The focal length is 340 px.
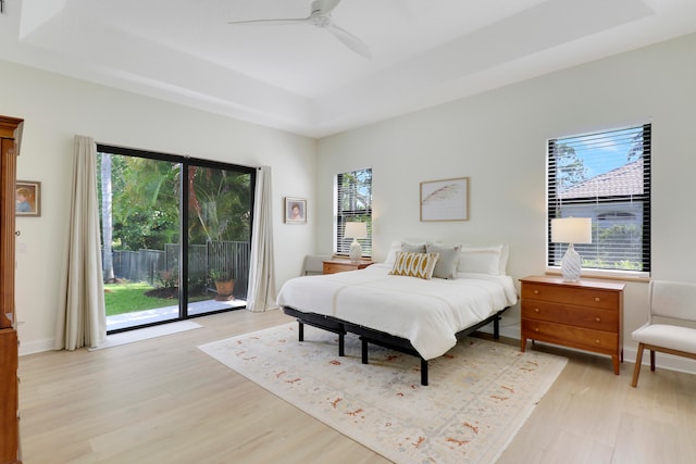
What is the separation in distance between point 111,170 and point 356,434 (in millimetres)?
4014

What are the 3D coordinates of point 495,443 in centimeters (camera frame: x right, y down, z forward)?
(86, 123, 199)

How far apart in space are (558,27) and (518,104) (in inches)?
37.7

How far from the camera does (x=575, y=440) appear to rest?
2.03 m

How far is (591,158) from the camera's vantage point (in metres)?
3.60

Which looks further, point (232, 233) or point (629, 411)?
point (232, 233)

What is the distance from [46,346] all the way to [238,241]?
98.5 inches

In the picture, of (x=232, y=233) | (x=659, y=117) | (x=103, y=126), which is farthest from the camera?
(x=232, y=233)

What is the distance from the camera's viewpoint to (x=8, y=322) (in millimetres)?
1431

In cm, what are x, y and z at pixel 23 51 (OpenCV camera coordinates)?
(-304, -169, 321)

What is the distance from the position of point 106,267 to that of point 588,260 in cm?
540

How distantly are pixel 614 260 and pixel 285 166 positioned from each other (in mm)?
4645

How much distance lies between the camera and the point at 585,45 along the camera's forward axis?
10.3 ft

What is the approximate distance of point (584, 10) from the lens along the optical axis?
2.96m

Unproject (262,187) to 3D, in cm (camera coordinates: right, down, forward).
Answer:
(-133, -69, 533)

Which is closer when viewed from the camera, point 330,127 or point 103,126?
point 103,126

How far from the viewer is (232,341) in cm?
379

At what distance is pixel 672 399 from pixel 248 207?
5190 millimetres

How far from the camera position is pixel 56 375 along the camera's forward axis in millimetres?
2936

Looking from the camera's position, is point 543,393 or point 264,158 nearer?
point 543,393

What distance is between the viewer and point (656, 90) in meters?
3.16

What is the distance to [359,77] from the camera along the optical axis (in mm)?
4699

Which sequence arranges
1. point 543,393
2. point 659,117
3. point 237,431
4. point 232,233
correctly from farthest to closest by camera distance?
point 232,233 > point 659,117 > point 543,393 > point 237,431
